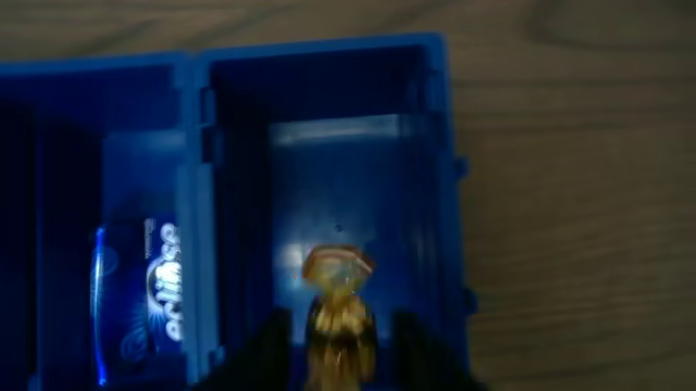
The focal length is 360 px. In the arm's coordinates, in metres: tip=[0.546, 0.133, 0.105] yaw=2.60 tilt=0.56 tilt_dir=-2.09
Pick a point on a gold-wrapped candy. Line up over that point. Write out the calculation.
Gold-wrapped candy: pixel (337, 285)
Going straight down, the gripper lands at: (347, 308)
Error right in the picture: about -0.003 m
Error up in the picture: about 0.009 m
Picture right, in the arm's axes = (cos(yaw), sin(yaw)) = (cos(2.60), sin(2.60)) = (-0.857, 0.516)
Picture up, in the arm's axes = (-sin(yaw), cos(yaw)) = (-0.516, -0.857)
Move = error right * picture right + error up * picture up = -0.003 * (-0.857, 0.516) + 0.009 * (-0.516, -0.857) = (-0.002, -0.009) m
Target = tip + move = (0.546, 0.133) + (-0.002, -0.009) = (0.544, 0.124) m
Distance to move = sqrt((-0.002)^2 + (-0.009)^2) = 0.009 m
Already lined up (within 0.02 m)? 0.009 < 0.02, so yes
